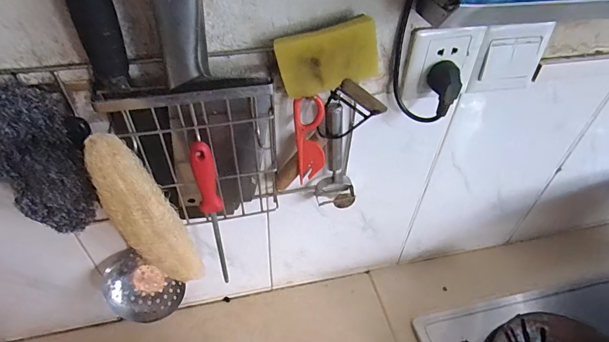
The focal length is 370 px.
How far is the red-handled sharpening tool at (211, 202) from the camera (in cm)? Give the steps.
Edges: (198, 139), (226, 282)
Physical size parallel to the image plane ≈ 17.5 cm
Apparent size = sqrt((226 - 198)^2 + (282 - 139)^2) = 146 px
Depth = focal length * physical size / apparent size = 370 * 17.5 / 146 = 44.3 cm
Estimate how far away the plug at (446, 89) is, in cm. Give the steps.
Edges: (433, 64), (446, 112)
Physical size parallel to the image plane ≈ 5.7 cm
Apparent size = sqrt((446 - 433)^2 + (112 - 64)^2) = 50 px
Depth = focal length * physical size / apparent size = 370 * 5.7 / 50 = 42.2 cm
